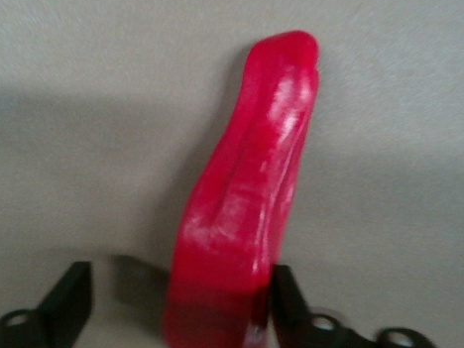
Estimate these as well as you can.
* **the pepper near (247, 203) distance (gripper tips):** 2.2 inches
